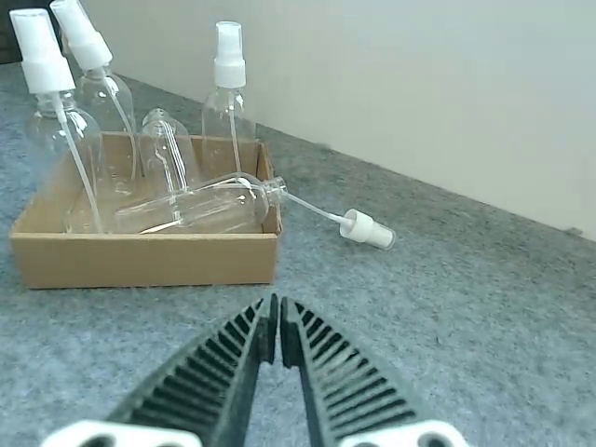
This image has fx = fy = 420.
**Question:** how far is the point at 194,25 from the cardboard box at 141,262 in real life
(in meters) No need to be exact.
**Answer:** About 0.37 m

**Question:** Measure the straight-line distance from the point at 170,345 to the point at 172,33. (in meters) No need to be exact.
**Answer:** About 0.44 m

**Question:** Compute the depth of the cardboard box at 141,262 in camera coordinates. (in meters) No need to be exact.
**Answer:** About 0.25 m

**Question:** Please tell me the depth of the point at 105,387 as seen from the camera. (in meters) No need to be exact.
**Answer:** About 0.21 m

